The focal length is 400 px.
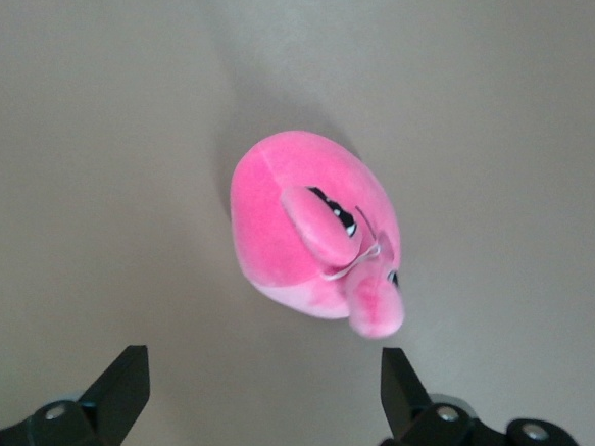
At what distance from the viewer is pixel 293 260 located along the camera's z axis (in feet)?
0.91

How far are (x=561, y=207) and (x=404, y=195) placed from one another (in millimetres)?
160

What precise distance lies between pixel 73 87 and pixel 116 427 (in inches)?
14.22

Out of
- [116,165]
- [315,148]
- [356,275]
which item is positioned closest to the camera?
[356,275]

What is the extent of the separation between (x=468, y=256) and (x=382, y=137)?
155mm

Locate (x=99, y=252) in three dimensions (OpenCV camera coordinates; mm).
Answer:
(-212, 32, 417)

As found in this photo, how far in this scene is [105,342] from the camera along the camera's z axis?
1.446ft

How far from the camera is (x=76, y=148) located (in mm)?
393

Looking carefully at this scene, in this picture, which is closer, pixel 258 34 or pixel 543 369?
pixel 258 34

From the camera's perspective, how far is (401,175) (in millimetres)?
393

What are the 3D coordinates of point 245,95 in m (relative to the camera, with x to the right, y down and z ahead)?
(-0.050, -0.122, 0.377)

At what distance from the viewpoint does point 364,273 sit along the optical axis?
25.6 cm

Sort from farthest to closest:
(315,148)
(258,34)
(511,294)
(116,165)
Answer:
(511,294) → (116,165) → (258,34) → (315,148)

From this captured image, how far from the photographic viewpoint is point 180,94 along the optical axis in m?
0.38

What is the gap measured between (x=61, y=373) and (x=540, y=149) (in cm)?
56.9

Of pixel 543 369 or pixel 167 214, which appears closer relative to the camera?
pixel 167 214

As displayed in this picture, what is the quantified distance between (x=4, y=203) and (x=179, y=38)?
0.832 feet

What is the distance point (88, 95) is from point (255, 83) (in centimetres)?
16.6

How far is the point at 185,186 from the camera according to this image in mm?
399

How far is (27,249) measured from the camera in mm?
419

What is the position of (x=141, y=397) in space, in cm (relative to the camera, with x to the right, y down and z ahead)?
(-5.8, 6.5, 14.6)

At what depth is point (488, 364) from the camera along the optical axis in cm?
44.7

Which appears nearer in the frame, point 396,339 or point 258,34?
point 258,34
